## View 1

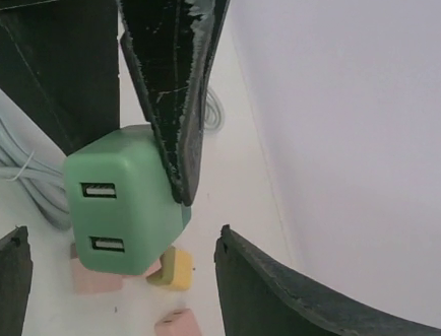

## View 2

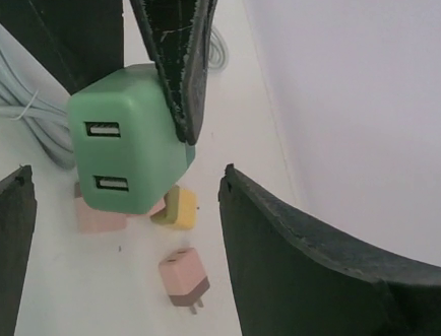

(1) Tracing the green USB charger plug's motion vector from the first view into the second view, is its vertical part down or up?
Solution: Up
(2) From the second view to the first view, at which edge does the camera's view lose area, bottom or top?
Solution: Bottom
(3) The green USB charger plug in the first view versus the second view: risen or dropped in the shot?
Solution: Dropped
